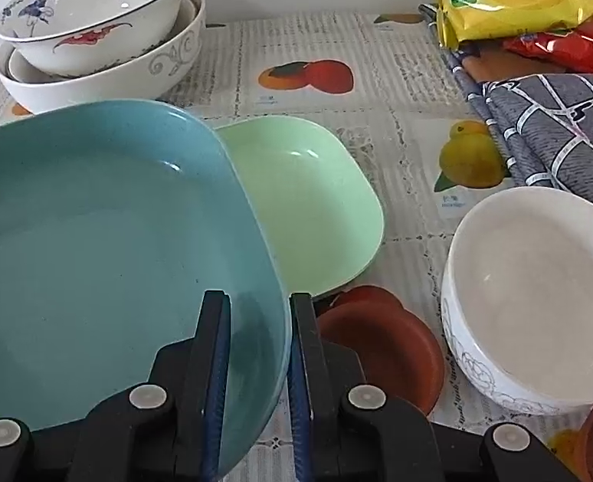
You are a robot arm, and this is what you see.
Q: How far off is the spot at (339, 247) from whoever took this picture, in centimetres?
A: Roughly 29.0 cm.
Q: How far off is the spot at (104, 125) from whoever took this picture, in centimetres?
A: Roughly 17.2 cm.
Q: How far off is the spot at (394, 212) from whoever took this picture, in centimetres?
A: Roughly 30.7 cm.
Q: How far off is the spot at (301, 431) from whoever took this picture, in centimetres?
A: Roughly 8.1 cm.
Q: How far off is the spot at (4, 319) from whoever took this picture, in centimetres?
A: Roughly 14.4 cm.
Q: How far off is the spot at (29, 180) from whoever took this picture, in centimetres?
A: Roughly 16.9 cm.
